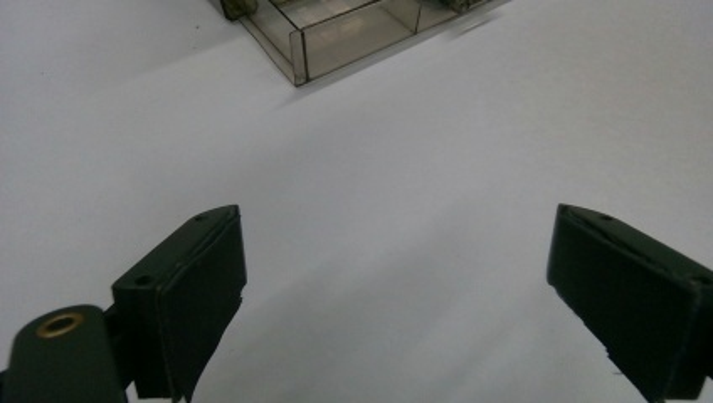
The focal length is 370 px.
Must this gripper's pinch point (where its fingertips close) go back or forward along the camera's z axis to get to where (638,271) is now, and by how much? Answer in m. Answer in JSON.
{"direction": "back", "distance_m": 0.047}

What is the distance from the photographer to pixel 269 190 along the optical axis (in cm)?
15.3

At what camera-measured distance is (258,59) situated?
19.7 cm

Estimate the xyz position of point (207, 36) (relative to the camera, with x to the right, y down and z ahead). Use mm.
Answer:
(-85, -95, 207)

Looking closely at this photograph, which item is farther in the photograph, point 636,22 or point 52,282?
point 636,22

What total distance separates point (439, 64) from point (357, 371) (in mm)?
159

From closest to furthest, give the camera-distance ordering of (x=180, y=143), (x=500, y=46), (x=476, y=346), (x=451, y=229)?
(x=476, y=346) < (x=451, y=229) < (x=180, y=143) < (x=500, y=46)

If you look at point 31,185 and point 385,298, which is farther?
point 31,185

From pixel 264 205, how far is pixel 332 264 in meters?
0.038

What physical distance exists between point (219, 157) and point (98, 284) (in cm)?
6.7

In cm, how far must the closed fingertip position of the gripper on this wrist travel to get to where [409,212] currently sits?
3.7

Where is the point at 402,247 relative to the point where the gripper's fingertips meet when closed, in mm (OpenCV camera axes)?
(8, 10, 27)

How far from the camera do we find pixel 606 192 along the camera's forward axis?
156mm

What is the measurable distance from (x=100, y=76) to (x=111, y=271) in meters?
0.115

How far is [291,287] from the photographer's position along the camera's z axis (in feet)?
0.430

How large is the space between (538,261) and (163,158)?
0.161m

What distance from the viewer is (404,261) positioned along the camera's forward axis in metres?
0.137

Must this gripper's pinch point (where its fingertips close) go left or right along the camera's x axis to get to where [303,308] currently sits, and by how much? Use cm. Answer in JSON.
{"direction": "left", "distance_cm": 2.8}

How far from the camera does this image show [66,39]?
0.668 feet

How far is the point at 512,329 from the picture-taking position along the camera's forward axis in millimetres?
125

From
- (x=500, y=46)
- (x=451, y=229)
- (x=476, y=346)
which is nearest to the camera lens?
(x=476, y=346)

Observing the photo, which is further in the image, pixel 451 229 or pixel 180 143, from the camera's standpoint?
pixel 180 143

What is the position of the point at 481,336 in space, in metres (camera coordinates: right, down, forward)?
(0.042, 0.046, 0.124)

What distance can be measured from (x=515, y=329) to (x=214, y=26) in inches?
8.65

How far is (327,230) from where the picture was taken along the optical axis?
0.471 ft

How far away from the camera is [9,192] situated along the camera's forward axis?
5.90 inches

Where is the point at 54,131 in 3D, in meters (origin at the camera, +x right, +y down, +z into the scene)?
(-0.140, -0.033, 0.168)
